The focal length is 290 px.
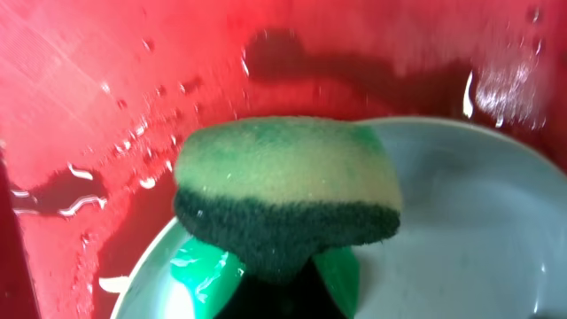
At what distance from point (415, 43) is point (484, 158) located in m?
0.049

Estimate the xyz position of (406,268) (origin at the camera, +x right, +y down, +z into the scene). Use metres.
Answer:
(0.048, 0.043, 0.112)

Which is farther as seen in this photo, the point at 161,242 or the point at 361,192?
the point at 161,242

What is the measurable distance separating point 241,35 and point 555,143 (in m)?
0.127

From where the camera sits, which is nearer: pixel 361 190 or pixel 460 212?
pixel 361 190

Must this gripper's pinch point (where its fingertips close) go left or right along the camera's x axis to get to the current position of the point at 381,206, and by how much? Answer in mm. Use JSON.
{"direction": "right", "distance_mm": 26}

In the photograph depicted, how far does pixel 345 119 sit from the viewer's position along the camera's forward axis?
10.1cm

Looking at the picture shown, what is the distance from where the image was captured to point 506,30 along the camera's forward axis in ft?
0.326

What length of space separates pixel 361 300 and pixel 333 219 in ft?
0.209

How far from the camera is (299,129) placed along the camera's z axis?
2.93 inches

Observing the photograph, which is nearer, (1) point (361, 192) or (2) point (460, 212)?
(1) point (361, 192)

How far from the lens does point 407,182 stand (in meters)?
0.103

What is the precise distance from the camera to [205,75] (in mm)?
91

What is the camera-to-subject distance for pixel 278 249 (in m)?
0.067

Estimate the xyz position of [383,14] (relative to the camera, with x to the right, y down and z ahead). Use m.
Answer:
(0.032, -0.048, 0.093)

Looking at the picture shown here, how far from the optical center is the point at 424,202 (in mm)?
106

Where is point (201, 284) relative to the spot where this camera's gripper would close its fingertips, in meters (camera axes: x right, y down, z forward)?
(-0.028, 0.009, 0.004)

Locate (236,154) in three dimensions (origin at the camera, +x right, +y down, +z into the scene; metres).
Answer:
(-0.012, -0.001, 0.072)

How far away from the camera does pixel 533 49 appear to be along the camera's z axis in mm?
102

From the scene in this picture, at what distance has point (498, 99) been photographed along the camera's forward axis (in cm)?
10.6

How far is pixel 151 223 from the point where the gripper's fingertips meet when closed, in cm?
4.7

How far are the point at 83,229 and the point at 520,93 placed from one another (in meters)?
0.164

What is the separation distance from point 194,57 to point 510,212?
0.427 ft

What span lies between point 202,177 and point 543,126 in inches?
5.06

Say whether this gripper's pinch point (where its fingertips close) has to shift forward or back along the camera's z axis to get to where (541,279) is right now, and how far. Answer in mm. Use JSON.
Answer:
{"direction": "forward", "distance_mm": 28}
